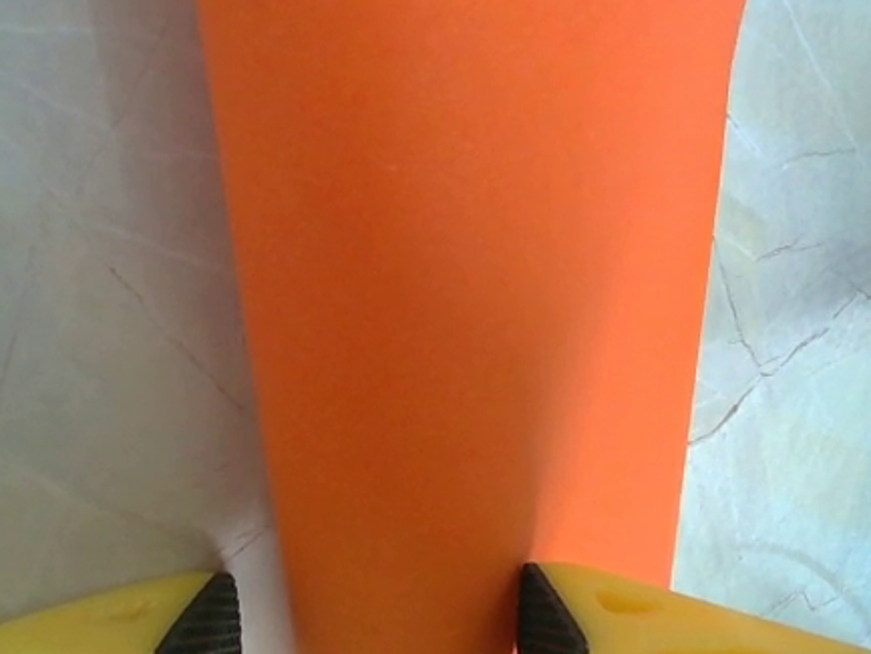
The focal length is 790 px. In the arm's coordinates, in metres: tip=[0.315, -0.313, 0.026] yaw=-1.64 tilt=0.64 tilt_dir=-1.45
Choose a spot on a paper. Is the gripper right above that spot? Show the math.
Paper: at (475, 218)
Where the gripper would land: (369, 601)
Gap right in the image ≈ 0.012 m
Gap up in the image ≈ 0.045 m
Image right, in the arm's axes = (cos(yaw), sin(yaw)) = (cos(-1.64), sin(-1.64)) = (-0.069, -0.998)
Image up, in the arm's axes = (-sin(yaw), cos(yaw)) = (0.998, -0.069)
Move = gap right × image right + gap up × image up = 0.012 × (-0.069, -0.998) + 0.045 × (0.998, -0.069) = (0.044, -0.015) m
Goal = tip + move = (0.315, -0.313) + (0.044, -0.015) = (0.359, -0.328) m
Distance to move = √(0.044² + (-0.015)²) = 0.046 m
Lined up (within 0.02 m)? 0.046 ≥ 0.02, so no
